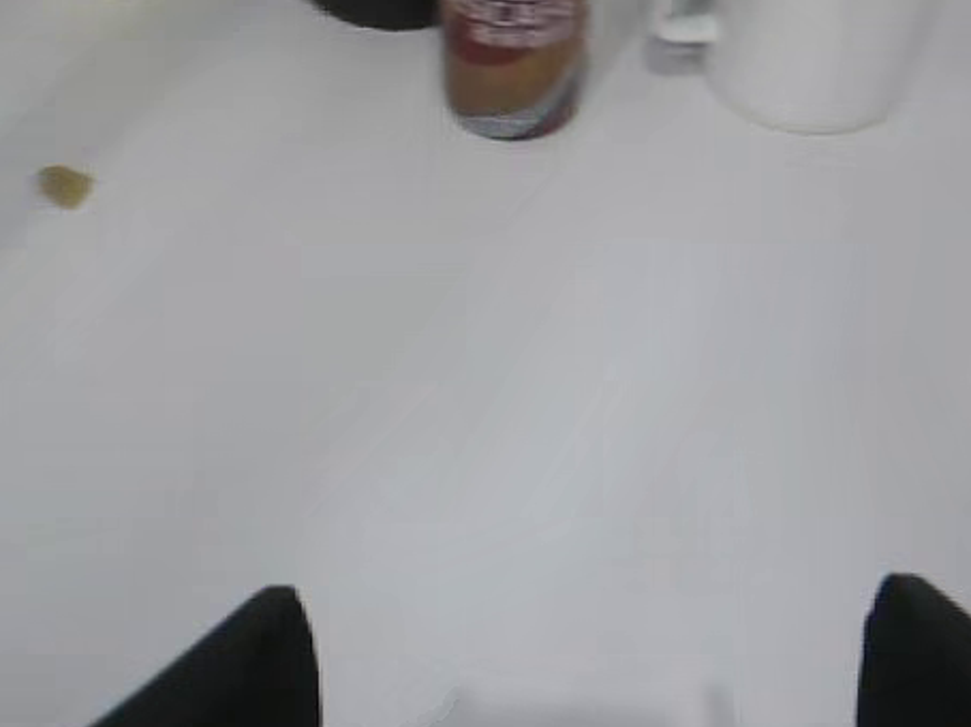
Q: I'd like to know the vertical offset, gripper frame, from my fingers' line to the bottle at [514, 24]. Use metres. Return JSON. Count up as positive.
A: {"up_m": 0.055}
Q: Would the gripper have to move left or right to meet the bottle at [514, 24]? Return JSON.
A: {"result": "left"}
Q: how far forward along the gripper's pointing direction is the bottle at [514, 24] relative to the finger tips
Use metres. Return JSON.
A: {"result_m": 0.291}
